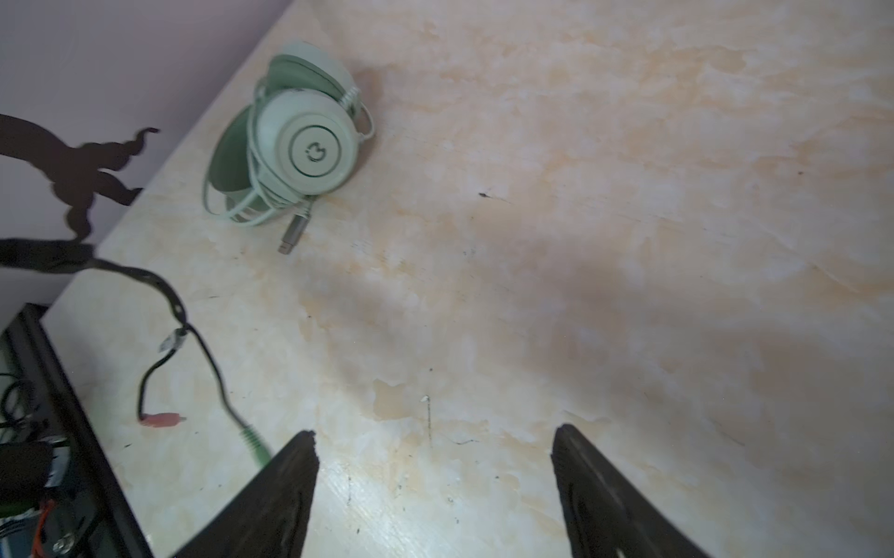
In OpenGL-style texture coordinates with v = 0 at the bottom of the image, which has the smaller v, the mint-green headset or the pink plug?
=> the pink plug
Would the pink plug have to move leftward in the picture to reach its centre?
=> no
Scrolling through this picture from its lower end, which of the pink plug or the mint-green headset do you come across first?
=> the pink plug
To keep clear of the pink plug, which way should the gripper head, left or right, from the camera's view?
=> right
To set a cup down as far from the mint-green headset as possible, which side of the image should it go on, left or right?
=> right
